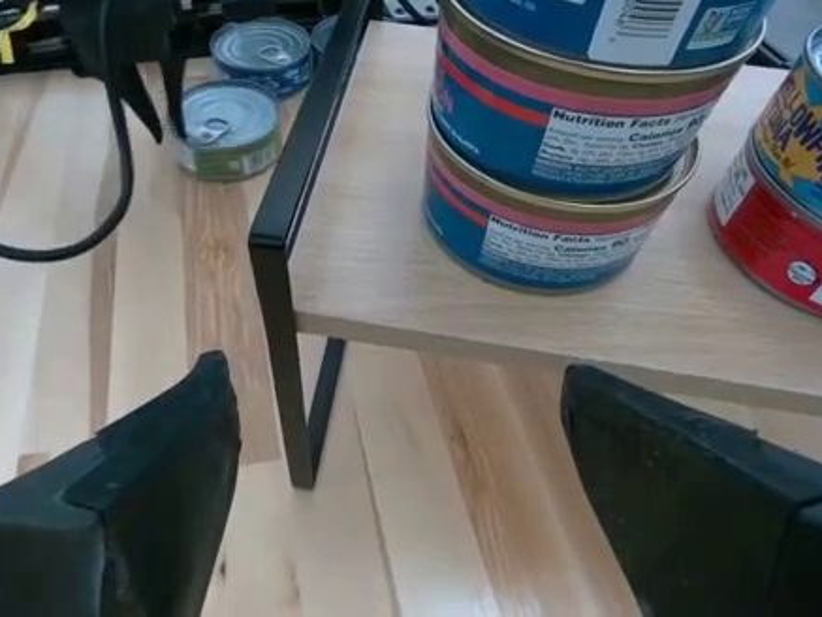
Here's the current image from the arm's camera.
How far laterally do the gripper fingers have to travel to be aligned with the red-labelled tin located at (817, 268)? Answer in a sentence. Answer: In the left-right direction, the red-labelled tin located at (817, 268) is displaced from the claw by 133 millimeters to the right.
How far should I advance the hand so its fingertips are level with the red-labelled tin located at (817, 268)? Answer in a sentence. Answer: The forward distance from the fingertips along the approach axis to the red-labelled tin located at (817, 268) is 79 millimeters.
